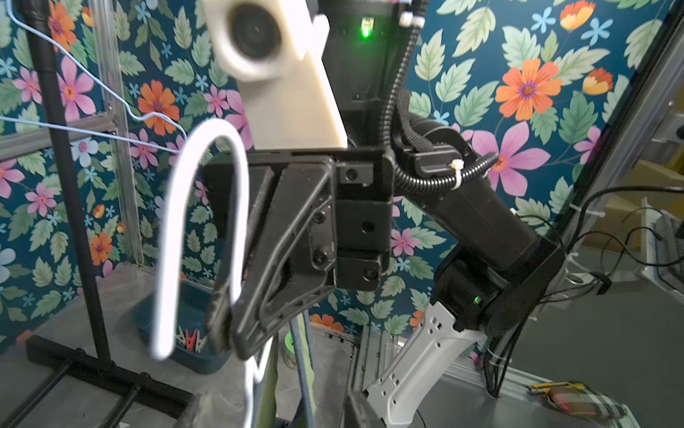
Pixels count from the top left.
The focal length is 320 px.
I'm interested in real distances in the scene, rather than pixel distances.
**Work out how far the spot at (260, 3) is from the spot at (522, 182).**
26.1 inches

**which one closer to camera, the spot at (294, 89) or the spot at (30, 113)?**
the spot at (294, 89)

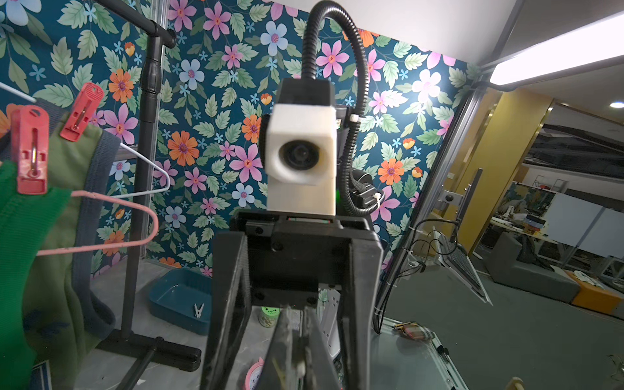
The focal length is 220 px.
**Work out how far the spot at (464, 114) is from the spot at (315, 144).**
31.2 inches

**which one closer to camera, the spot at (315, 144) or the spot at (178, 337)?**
the spot at (315, 144)

